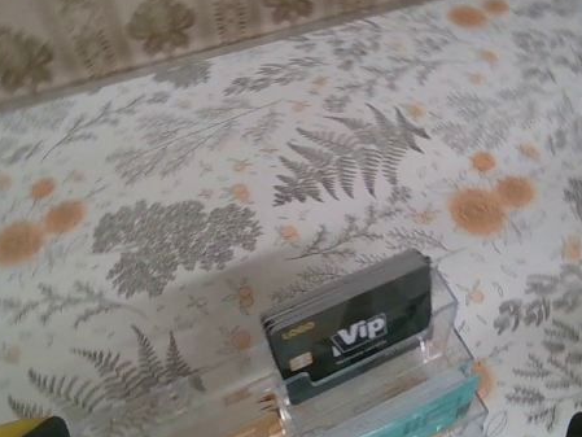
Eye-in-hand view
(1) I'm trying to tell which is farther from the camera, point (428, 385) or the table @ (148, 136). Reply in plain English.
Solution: Between point (428, 385) and the table @ (148, 136), the more distant from the lens is the table @ (148, 136).
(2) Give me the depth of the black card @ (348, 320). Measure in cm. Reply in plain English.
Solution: The camera sees the black card @ (348, 320) at a depth of 24.0 cm.
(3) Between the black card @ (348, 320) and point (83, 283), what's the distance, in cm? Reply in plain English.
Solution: In the real scene, the black card @ (348, 320) and point (83, 283) are separated by 22.7 cm, point to point.
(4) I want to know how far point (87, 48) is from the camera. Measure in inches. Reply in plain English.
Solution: The depth of point (87, 48) is 20.2 in.
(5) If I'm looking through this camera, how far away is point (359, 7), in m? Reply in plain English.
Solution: Relative to the camera, point (359, 7) sits at a depth of 0.592 m.
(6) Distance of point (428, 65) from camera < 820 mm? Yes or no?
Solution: Yes
